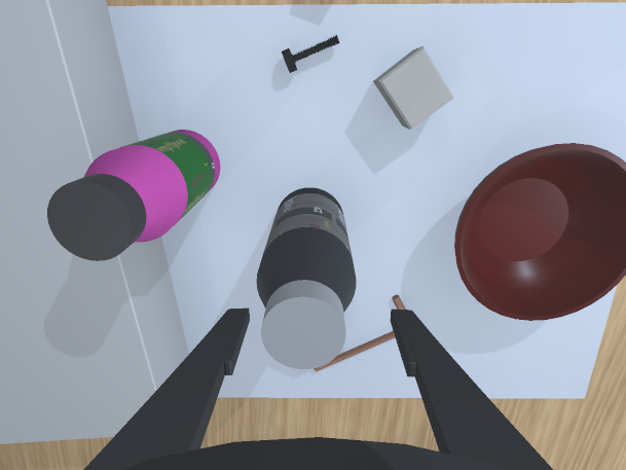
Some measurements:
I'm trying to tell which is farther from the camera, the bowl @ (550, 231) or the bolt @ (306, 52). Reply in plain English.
the bowl

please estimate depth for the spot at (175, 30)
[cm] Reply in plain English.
The camera is 22.9 centimetres from the spot at (175, 30).

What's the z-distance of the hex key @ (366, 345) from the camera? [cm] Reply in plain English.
The camera is 29.4 centimetres from the hex key @ (366, 345).

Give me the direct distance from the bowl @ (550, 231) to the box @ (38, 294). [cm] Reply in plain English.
Roughly 30.6 centimetres in a straight line.

